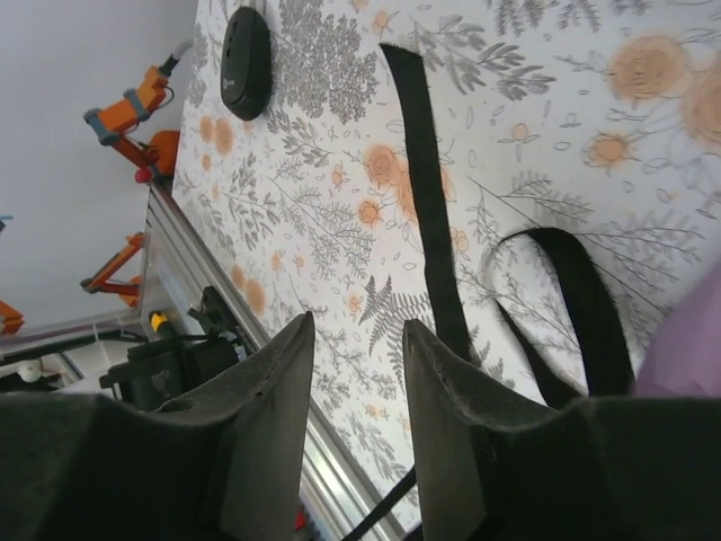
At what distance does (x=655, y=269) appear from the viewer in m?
0.215

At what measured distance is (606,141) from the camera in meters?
0.220

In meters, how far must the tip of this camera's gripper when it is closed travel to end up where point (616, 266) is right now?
0.156

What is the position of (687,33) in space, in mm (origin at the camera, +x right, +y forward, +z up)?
(141, 191, 102)

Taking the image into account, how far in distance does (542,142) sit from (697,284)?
103 mm

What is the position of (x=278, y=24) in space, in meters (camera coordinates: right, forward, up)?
(-0.074, 0.388, 0.216)

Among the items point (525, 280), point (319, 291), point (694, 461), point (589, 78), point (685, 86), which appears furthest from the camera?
point (319, 291)

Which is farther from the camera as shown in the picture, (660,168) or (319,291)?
(319,291)

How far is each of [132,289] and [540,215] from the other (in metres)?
0.752

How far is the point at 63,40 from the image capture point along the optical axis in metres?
0.488

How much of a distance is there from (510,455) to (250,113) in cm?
42.3

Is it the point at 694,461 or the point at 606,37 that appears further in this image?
the point at 606,37

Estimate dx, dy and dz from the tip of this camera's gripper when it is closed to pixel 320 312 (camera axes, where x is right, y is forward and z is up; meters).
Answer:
(-0.038, 0.269, -0.022)

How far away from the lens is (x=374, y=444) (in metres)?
0.394

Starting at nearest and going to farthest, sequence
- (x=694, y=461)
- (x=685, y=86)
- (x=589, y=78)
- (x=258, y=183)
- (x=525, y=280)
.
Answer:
(x=694, y=461)
(x=685, y=86)
(x=589, y=78)
(x=525, y=280)
(x=258, y=183)

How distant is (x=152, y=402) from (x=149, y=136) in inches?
14.96

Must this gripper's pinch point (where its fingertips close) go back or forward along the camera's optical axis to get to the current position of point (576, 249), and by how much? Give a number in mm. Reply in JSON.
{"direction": "forward", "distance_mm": 91}

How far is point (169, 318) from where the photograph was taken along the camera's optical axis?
71.0cm

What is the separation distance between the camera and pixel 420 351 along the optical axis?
11.0 centimetres

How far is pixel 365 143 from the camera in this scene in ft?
1.111

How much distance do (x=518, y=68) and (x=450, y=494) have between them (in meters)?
0.243

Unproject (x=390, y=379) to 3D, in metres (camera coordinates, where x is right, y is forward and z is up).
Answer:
(0.023, 0.364, -0.091)

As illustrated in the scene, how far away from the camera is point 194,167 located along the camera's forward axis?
0.557 m

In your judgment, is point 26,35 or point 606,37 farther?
point 26,35

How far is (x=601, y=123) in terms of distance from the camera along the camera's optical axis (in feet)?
0.725

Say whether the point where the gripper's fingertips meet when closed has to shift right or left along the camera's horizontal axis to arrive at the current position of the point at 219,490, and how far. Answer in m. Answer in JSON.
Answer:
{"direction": "left", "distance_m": 0.017}

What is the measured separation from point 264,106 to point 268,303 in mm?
202
